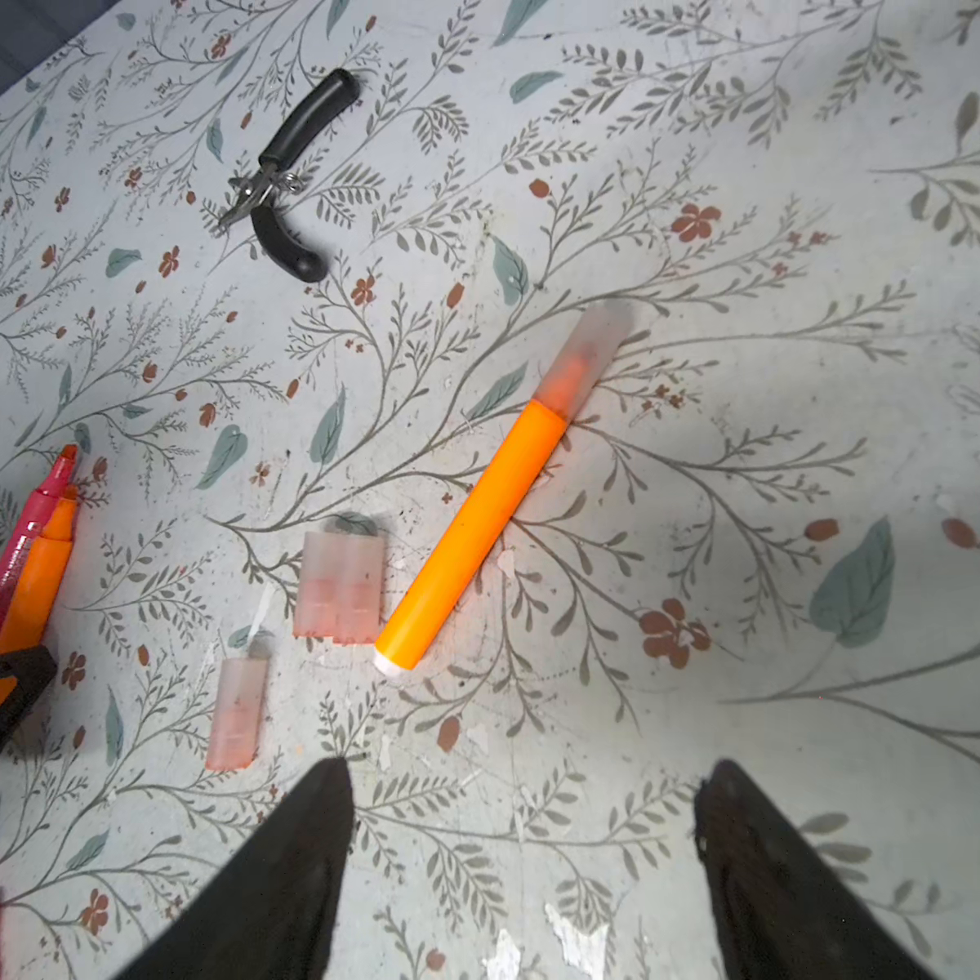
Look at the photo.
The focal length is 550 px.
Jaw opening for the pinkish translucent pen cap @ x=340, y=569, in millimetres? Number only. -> 31
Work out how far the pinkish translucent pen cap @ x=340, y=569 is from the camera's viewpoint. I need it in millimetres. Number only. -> 197
